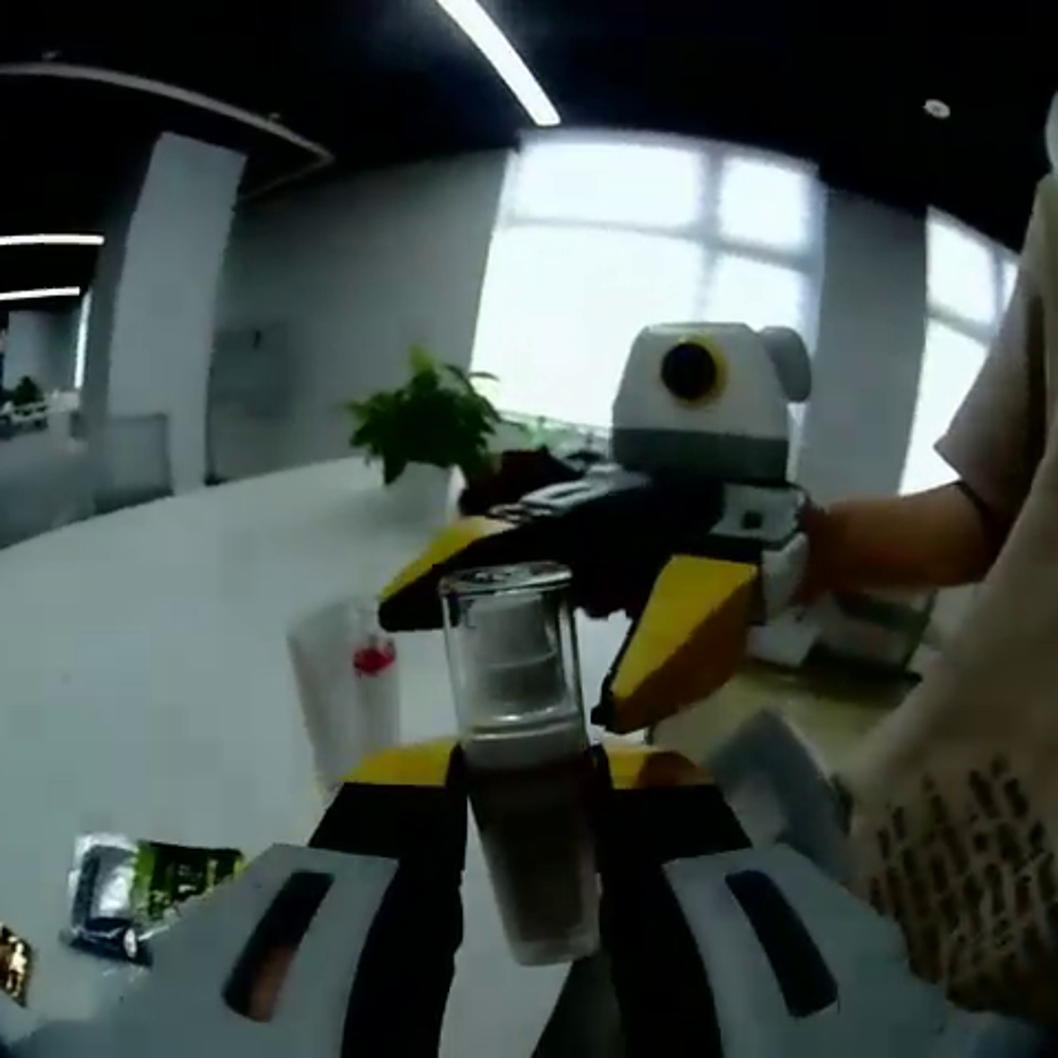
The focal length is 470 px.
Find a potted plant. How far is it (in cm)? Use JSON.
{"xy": [430, 428], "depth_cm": 95.6}
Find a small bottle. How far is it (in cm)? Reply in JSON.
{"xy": [508, 622], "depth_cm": 8.5}
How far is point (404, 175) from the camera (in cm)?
208.5
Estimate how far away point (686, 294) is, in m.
1.918
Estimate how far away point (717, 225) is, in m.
1.752
